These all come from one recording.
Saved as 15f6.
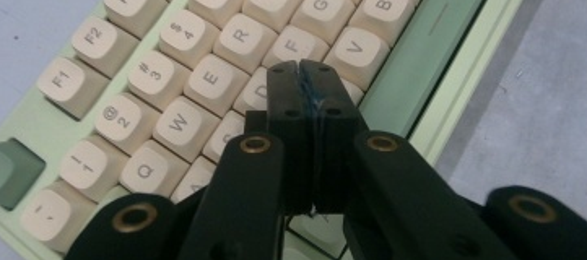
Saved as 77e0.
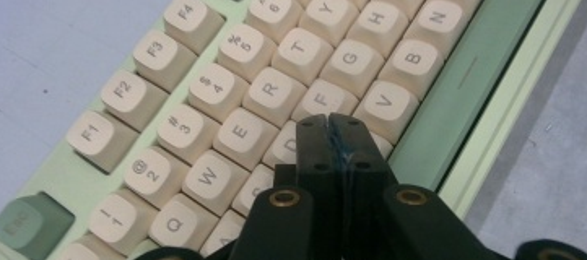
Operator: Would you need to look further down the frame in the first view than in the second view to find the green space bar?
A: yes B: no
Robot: B
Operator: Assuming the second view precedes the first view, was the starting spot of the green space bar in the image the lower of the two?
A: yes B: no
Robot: A
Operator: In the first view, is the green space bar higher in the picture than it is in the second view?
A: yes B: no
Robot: A
